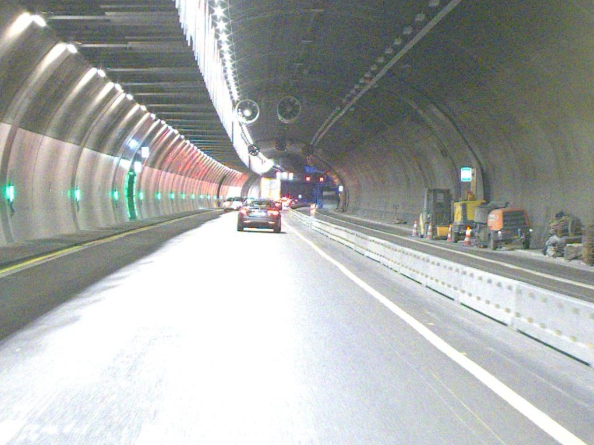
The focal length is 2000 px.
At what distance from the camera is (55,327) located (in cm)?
2156

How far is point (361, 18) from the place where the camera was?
7321 centimetres

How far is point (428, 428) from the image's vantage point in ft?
42.8

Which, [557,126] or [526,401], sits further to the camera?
[557,126]

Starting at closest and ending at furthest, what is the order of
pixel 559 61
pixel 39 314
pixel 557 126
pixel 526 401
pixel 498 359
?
pixel 526 401 < pixel 498 359 < pixel 39 314 < pixel 559 61 < pixel 557 126

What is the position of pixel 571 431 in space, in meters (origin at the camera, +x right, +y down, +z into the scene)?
(1.82, 1.37, 13.23)

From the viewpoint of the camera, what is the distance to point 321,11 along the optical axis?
7134cm

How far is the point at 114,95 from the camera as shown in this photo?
65688 mm

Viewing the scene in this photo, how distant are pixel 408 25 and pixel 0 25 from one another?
35.2m

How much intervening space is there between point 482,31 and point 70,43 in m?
20.3

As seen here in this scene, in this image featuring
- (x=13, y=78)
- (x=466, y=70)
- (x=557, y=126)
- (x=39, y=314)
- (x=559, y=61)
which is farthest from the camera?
(x=466, y=70)

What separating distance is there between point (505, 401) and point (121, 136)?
63.1 metres

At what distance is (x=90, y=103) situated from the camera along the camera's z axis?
60248 mm

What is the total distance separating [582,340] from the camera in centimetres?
1964

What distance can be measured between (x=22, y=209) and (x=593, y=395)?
36.5m

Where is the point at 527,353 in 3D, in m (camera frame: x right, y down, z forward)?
(2.29, 1.30, 19.91)

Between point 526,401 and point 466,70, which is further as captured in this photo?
point 466,70

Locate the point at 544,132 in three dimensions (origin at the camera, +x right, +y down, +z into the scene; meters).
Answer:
(9.03, -3.25, 72.93)

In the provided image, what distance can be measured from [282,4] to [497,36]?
836 centimetres

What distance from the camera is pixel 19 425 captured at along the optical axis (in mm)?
12859

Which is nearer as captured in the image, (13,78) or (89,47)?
(13,78)

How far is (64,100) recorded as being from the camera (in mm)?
54249

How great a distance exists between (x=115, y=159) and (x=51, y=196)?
2181cm
